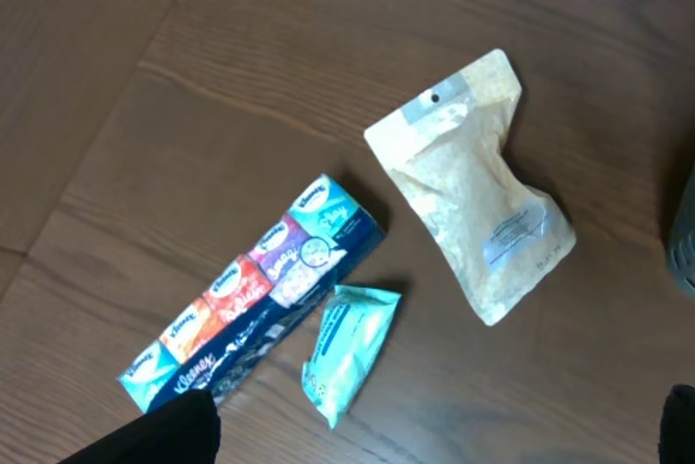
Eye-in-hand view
### In camera terms, the target is the colourful tissue pack located at (271,287): what left/right, up/down and forward/back move should the teal packet located at (360,310) make to get there? Use centimetres. Use signs: + is right and up and forward.
-7.9, 2.0, 0.7

### Along the horizontal axis, is the beige pouch right of the end effector? Reply YES or NO.
YES

### Which way does the teal packet have to go in the picture to reach the beige pouch? Up or down?
up

### Would a 70 cm forward shift leave the gripper's fingertips beyond the beige pouch? Reply YES or NO.
YES

